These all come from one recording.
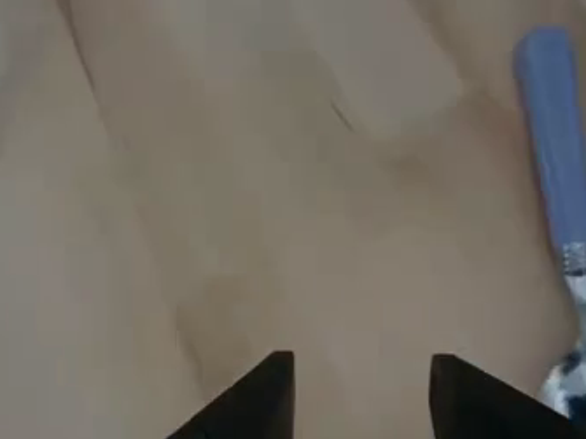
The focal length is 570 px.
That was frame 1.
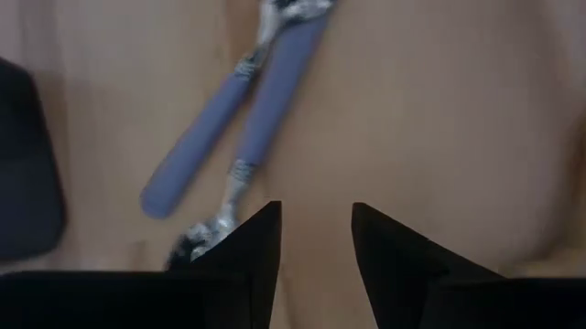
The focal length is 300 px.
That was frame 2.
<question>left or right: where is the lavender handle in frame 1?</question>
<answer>right</answer>
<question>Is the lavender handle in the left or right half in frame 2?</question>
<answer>left</answer>
